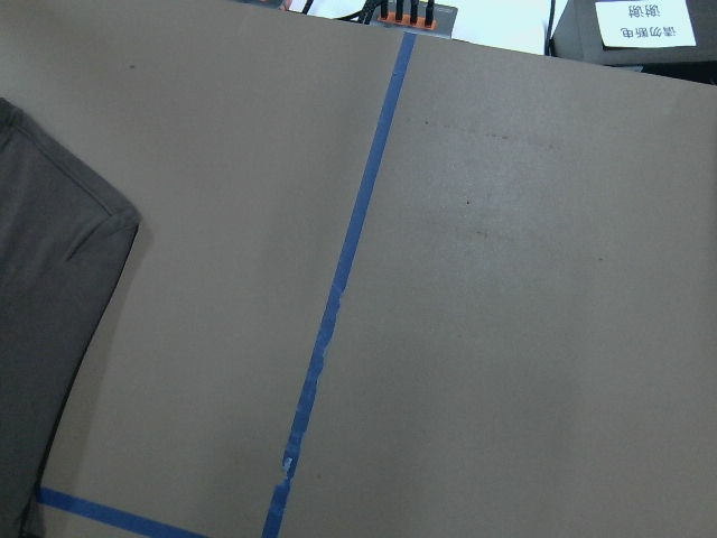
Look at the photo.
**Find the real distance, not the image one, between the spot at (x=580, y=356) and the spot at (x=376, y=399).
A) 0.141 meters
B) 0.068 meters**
A) 0.141 meters

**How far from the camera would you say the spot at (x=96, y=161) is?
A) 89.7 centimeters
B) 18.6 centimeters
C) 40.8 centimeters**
C) 40.8 centimeters

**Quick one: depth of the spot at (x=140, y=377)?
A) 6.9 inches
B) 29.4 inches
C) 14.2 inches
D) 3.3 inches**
C) 14.2 inches

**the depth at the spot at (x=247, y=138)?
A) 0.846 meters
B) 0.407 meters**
B) 0.407 meters

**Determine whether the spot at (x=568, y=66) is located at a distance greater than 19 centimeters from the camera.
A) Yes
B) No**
A) Yes

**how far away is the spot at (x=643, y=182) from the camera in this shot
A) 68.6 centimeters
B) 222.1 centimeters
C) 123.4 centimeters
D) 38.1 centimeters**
D) 38.1 centimeters

